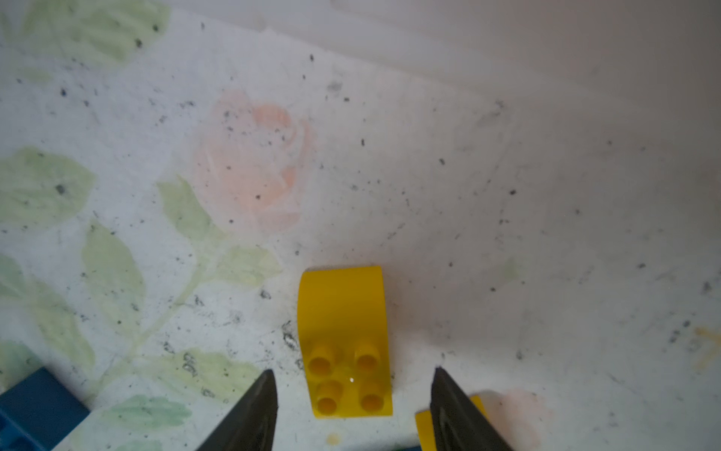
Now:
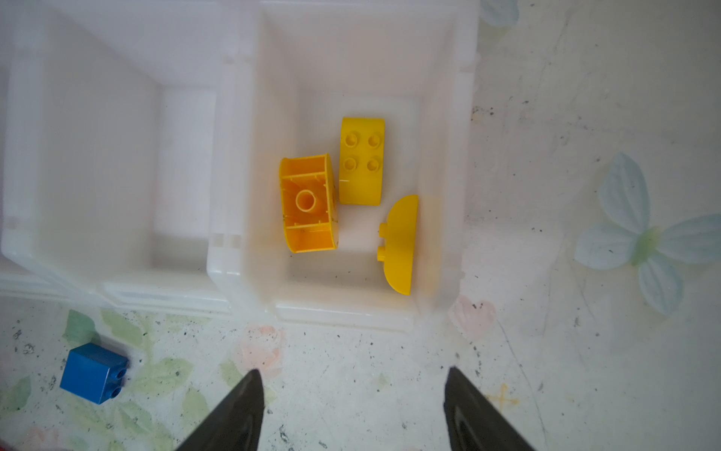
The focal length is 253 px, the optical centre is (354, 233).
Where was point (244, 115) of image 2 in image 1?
out of view
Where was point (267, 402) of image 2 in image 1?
[263, 277]
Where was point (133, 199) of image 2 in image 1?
out of view
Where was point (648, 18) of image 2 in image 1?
out of view
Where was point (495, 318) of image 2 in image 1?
out of view
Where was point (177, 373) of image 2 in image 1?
[60, 189]
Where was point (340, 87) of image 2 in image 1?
out of view
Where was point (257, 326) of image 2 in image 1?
[246, 104]
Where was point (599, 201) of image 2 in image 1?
out of view
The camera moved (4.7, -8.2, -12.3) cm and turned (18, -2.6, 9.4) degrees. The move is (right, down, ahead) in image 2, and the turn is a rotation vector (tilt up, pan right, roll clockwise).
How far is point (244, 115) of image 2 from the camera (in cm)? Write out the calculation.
Match in image 1: out of view, so can't triangulate
Depth ≈ 14.1 cm
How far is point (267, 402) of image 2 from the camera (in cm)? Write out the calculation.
Match in image 1: (263, 277)
Lens distortion: small, but non-square pixels can throw off triangulation
Depth ≈ 22.0 cm
